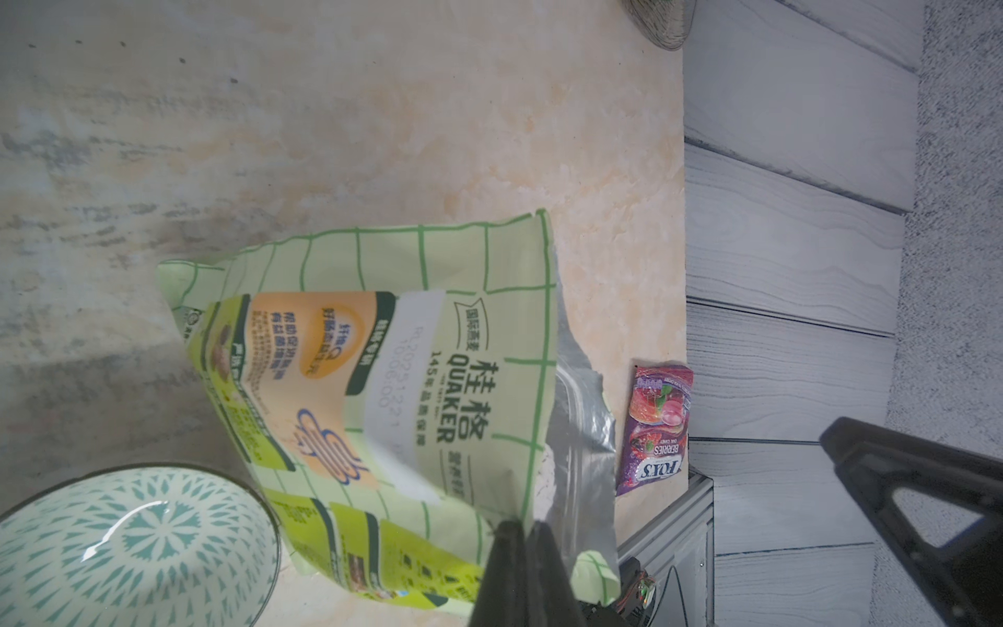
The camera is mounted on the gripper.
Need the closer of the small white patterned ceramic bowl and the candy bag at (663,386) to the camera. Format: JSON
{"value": "small white patterned ceramic bowl"}

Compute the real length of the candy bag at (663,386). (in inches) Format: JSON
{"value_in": 6}

